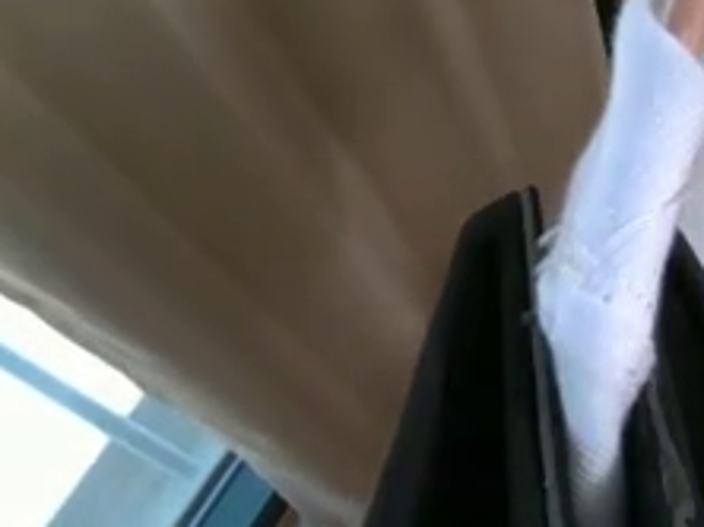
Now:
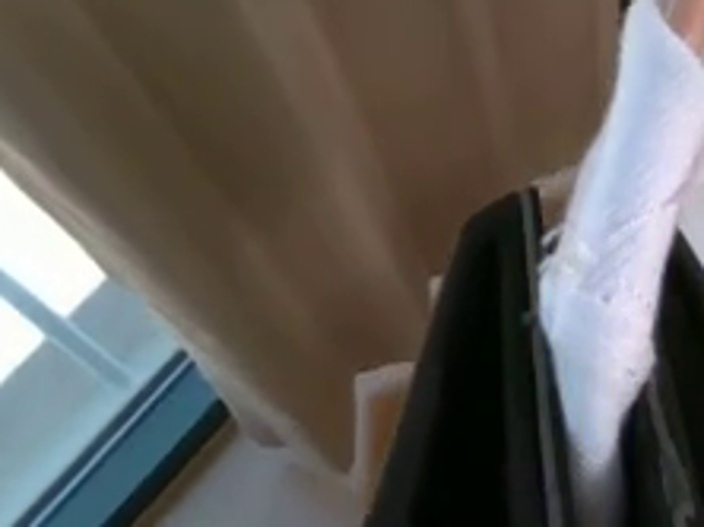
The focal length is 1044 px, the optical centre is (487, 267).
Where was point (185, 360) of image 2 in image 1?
[235, 459]
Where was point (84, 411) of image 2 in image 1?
[148, 518]
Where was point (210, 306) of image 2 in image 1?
[253, 403]
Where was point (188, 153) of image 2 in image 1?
[210, 263]
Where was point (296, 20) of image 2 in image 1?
[296, 118]
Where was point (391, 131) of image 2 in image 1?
[406, 206]
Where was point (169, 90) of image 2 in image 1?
[183, 206]
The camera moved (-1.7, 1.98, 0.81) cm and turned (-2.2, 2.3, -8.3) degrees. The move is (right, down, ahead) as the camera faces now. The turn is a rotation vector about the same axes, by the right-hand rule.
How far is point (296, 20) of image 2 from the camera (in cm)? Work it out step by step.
Match in image 1: (296, 118)
Lens distortion: small
With the camera's turn undone = (296, 118) rotated by (2.2, -2.3, 8.3) degrees = (278, 46)
Shift in y = 46 - 20 = 26 px
Pixels from centre = 46 - 267 = -221 px
Depth = (focal length · move down - pixels from centre · move ahead) / shift = (1044 · 1.98 - (-221) · 0.81) / 26 = (2067.12 - (-179.01)) / 26 = 2246.13 / 26 = 86.4 cm
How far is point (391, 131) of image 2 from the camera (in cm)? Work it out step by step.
Match in image 1: (406, 206)
Lens distortion: small
With the camera's turn undone = (406, 206) rotated by (2.2, -2.3, 8.3) degrees = (376, 151)
Shift in y = 151 - 131 = 20 px
Pixels from centre = 151 - 267 = -116 px
Depth = (focal length · move down - pixels from centre · move ahead) / shift = (1044 · 1.98 - (-116) · 0.81) / 20 = (2067.12 - (-93.96)) / 20 = 2161.08 / 20 = 108.1 cm
